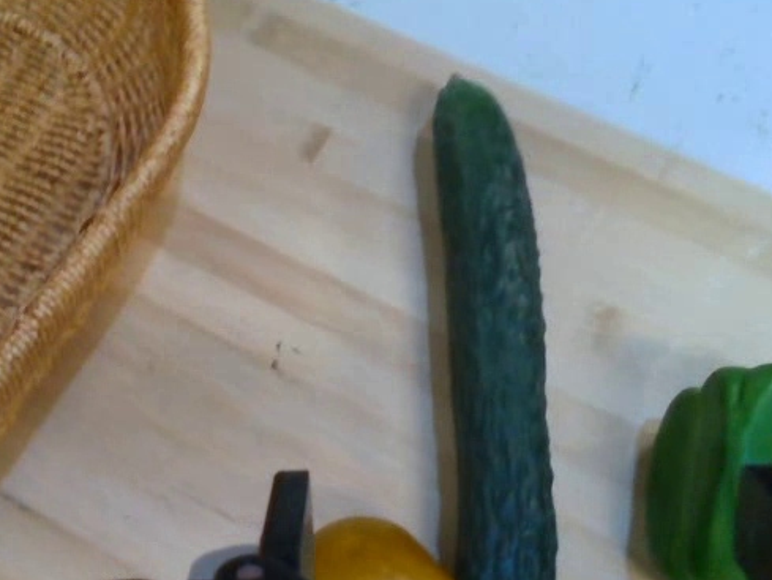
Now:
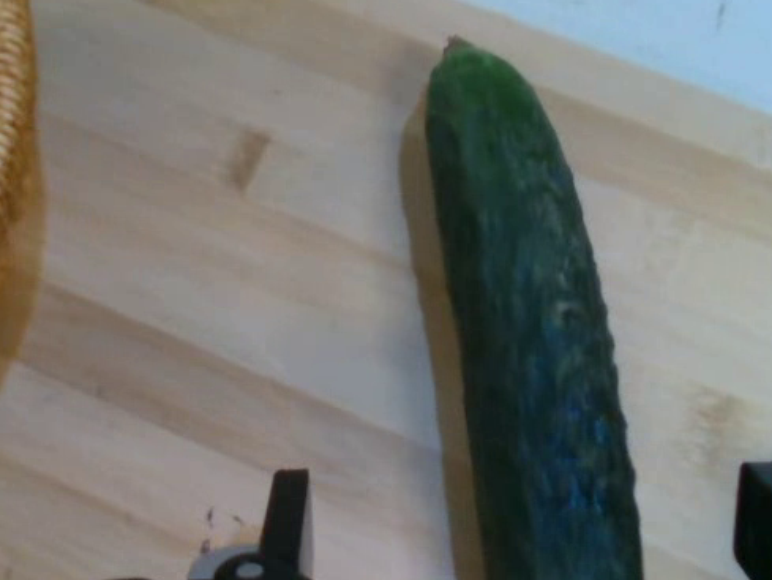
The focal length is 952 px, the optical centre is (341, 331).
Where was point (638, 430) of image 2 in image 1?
[554, 322]
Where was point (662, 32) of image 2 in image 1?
[592, 95]
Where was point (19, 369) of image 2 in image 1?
[163, 251]
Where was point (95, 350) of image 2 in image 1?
[212, 245]
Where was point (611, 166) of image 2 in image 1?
[550, 168]
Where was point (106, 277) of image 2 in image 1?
[221, 204]
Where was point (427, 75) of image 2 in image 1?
[434, 103]
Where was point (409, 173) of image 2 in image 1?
[420, 160]
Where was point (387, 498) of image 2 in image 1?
[392, 346]
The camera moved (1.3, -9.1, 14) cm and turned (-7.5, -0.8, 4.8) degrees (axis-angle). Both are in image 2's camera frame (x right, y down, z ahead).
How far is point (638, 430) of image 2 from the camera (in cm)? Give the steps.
Same point in image 1: (554, 322)
Lens distortion: small
Without the rotation = (554, 322) rotated by (7.5, 0.8, -4.8) degrees = (564, 178)
Shift in y = 178 - 430 = -252 px
Pixels from centre = 178 - 331 = -153 px
Depth = (focal length * move down - pixels from centre * move ahead) / shift = (952 * (-9.1) - (-153) * 14) / (-252) = (-8663.2 - (-2142)) / (-252) = -6521.2 / (-252) = 25.9 cm
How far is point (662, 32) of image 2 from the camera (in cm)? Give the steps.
Same point in image 1: (592, 95)
Lens distortion: small
Without the rotation = (592, 95) rotated by (7.5, 0.8, -4.8) degrees = (591, -66)
Shift in y = -66 - 32 = -98 px
Pixels from centre = -66 - 331 = -397 px
Depth = (focal length * move down - pixels from centre * move ahead) / shift = (952 * (-9.1) - (-397) * 14) / (-98) = (-8663.2 - (-5558)) / (-98) = -3105.2 / (-98) = 31.7 cm
